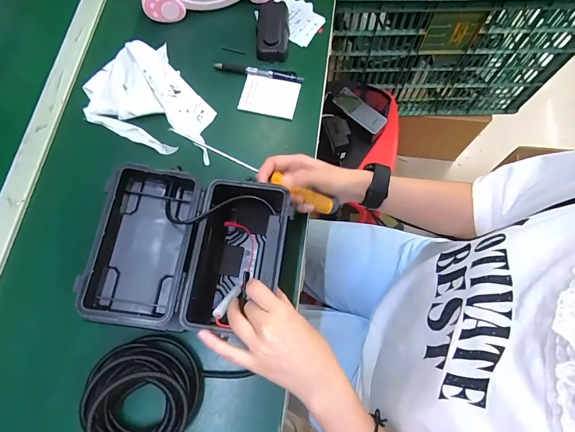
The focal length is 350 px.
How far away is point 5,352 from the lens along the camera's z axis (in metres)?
0.445

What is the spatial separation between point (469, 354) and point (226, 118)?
0.443 metres

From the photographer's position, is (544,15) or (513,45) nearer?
(544,15)

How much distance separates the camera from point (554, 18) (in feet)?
2.295

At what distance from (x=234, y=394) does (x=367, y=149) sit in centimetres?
57.1

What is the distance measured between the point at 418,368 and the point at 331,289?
0.295m

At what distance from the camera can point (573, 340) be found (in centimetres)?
19.1

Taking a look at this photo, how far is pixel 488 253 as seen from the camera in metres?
0.314

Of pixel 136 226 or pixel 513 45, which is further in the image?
pixel 513 45

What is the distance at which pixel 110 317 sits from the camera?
14.41 inches

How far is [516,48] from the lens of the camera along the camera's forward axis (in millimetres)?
780

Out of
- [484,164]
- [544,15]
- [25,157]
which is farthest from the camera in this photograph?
[484,164]

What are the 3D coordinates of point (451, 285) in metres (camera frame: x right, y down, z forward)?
(0.170, 0.072, 0.360)

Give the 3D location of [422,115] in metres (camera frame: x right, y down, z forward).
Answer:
(0.391, -0.291, 1.009)

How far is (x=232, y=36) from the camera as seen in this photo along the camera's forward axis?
0.581 meters

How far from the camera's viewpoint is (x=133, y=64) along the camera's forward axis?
54.3 cm

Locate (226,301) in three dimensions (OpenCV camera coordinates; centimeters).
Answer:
(-7.1, 10.0, 40.7)

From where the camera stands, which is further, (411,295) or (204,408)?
(411,295)

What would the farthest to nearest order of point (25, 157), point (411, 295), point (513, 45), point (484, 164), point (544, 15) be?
point (484, 164) > point (513, 45) > point (544, 15) > point (25, 157) > point (411, 295)

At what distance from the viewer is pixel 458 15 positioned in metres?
0.695

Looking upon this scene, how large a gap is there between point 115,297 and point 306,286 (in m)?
0.370

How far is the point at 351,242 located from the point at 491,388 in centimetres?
43.1

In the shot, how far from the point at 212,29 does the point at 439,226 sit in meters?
0.475
